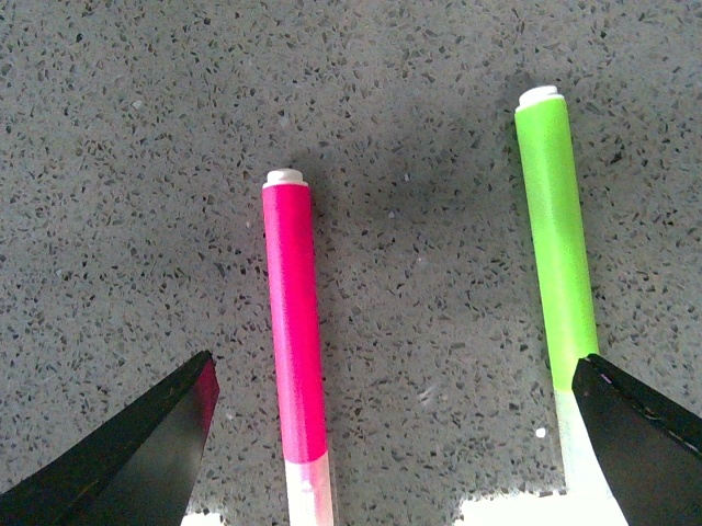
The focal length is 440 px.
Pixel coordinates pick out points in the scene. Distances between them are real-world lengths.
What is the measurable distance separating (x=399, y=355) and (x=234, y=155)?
0.297 ft

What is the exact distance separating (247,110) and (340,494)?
5.50 inches

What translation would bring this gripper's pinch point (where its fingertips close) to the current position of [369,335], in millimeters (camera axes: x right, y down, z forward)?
(-2, 1, 50)

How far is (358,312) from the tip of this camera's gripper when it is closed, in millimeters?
51

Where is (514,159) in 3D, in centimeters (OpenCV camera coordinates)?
(5.4, -3.6, 14.4)

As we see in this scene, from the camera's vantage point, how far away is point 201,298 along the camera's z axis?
156mm

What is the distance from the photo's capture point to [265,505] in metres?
0.16

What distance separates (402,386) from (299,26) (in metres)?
0.13

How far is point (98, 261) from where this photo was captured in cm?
15.9

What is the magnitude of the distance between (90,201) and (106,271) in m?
0.03

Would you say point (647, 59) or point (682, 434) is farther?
point (647, 59)

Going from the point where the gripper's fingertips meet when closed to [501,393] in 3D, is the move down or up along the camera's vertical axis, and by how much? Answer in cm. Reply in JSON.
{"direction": "down", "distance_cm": 2.0}

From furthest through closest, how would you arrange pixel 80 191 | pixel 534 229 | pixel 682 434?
pixel 80 191 > pixel 534 229 > pixel 682 434

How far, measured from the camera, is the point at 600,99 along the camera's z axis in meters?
0.14

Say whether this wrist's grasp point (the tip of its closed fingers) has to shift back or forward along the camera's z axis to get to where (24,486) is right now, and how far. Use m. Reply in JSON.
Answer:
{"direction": "back", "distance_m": 0.038}

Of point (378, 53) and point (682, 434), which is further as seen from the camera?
point (378, 53)

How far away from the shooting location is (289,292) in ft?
0.46

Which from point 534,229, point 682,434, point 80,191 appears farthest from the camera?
point 80,191

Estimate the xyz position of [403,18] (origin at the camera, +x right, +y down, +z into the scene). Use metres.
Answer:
(0.017, -0.084, 0.146)

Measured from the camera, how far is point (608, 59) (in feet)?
0.46

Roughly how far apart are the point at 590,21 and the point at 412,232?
0.293 feet

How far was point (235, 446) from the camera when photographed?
0.16 m

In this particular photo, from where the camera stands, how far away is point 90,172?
158mm

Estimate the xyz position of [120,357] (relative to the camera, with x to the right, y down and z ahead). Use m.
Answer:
(-0.085, 0.033, 0.159)

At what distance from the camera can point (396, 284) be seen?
0.15m

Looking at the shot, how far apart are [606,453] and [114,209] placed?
16.5 cm
